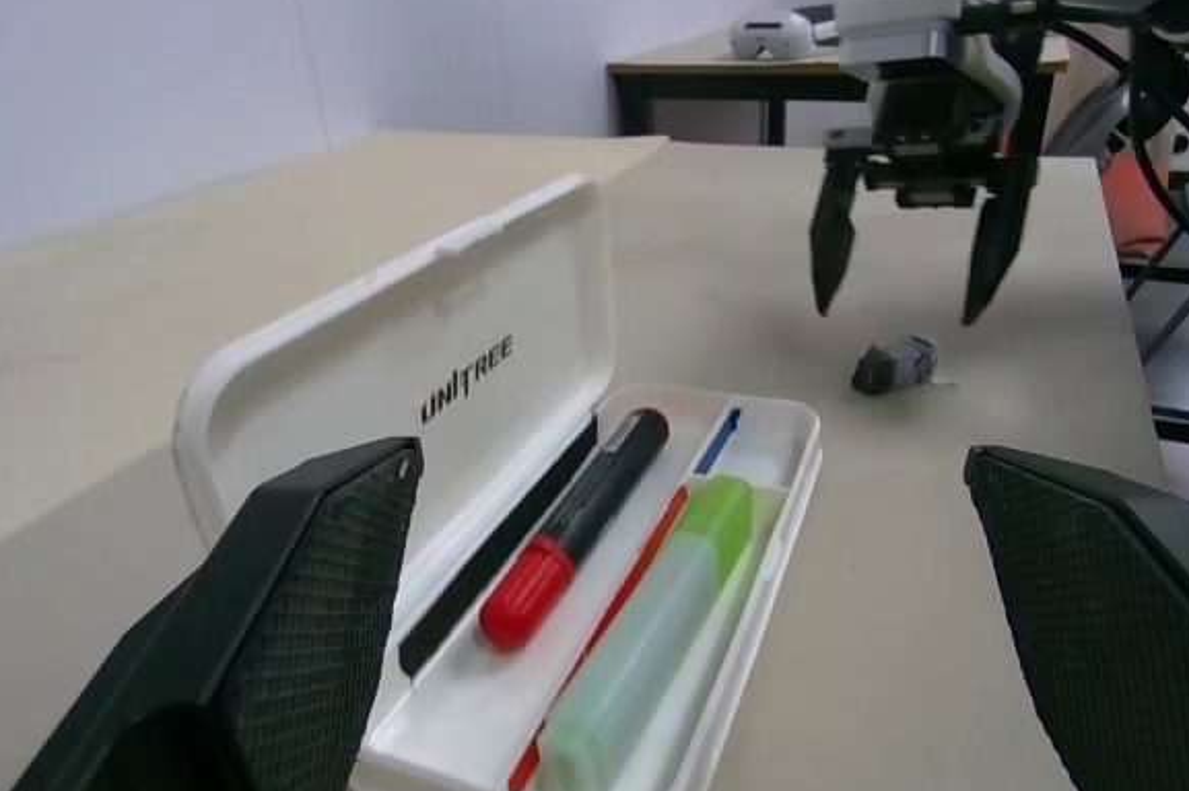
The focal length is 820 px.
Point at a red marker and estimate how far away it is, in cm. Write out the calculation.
Location: (584, 513)
Endpoints: (551, 511), (594, 542)
Size in pixels = √((594 - 551)² + (542 - 511)²) = 53 px
Real size ≈ 1.7 cm
Depth = focal length · real size / size in pixels = 820 · 1.7 / 53 = 26.3 cm
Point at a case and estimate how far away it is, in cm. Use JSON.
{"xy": [468, 345], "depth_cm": 24.3}
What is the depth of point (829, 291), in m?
0.388
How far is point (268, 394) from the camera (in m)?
0.168
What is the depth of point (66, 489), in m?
0.322
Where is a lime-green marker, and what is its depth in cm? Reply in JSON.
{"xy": [606, 705], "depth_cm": 18.5}
